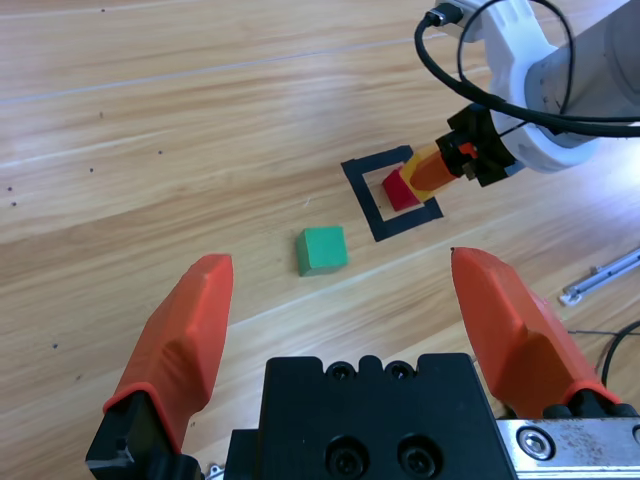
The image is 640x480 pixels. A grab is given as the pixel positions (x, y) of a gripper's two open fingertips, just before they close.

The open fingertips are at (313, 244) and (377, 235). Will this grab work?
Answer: No

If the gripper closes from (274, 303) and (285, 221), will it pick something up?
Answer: No

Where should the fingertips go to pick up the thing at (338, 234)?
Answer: [[285, 272], [350, 244]]

